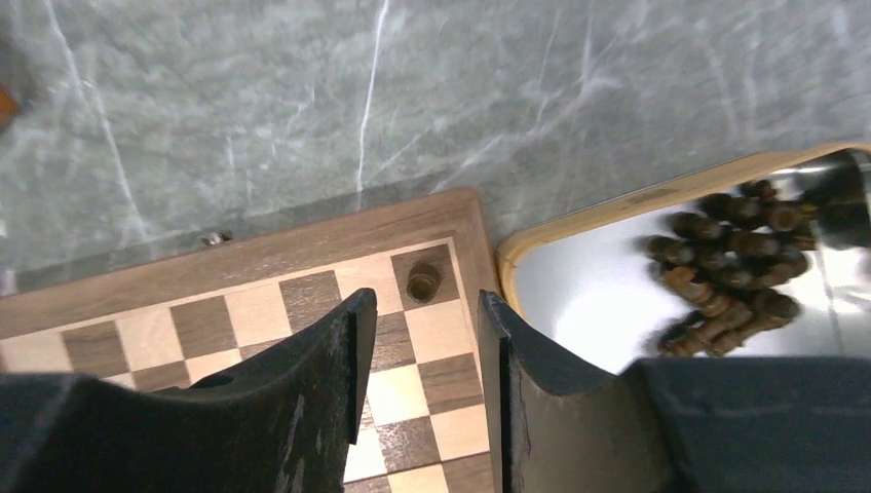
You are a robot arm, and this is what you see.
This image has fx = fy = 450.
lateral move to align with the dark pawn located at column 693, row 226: right: 14.0 centimeters
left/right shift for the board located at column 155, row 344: left: 15.1 centimeters
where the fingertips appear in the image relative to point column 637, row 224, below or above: below
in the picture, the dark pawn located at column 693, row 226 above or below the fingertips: above
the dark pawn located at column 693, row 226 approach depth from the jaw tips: 8.0 centimeters
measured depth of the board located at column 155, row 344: 24.0 centimeters
